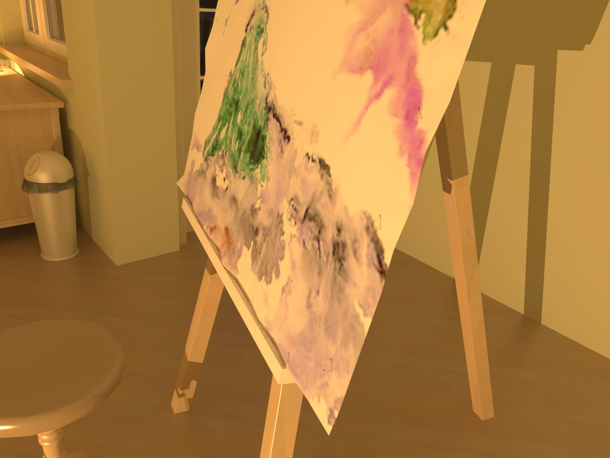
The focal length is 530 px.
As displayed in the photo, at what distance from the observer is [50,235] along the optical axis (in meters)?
2.59

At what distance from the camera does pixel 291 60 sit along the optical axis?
0.98 meters

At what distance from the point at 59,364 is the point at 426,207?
207 centimetres

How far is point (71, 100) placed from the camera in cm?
267

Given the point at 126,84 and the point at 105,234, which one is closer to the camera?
the point at 126,84

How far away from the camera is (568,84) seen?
2.10 m

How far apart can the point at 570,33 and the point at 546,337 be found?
4.13 feet

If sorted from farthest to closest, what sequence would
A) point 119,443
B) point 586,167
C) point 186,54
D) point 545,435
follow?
point 186,54, point 586,167, point 545,435, point 119,443

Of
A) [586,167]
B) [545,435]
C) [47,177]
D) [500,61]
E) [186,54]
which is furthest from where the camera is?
[186,54]

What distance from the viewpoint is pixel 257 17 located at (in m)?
1.17

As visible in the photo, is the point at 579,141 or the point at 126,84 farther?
the point at 126,84

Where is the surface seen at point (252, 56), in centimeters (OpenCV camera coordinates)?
(-12, -38, 117)

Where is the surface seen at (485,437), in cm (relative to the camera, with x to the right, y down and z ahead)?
(60, 69, 175)

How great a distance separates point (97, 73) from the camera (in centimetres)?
228

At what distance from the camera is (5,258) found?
104 inches

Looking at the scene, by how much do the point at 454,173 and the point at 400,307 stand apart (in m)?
1.24

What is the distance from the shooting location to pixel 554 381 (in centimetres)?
204

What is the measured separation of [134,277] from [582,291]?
2.02m

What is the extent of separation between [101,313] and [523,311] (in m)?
1.90

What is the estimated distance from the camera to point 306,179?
88 cm

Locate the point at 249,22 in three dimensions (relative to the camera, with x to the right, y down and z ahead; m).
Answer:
(-0.13, -0.47, 1.21)

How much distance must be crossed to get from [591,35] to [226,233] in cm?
167

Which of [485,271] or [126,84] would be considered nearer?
[126,84]
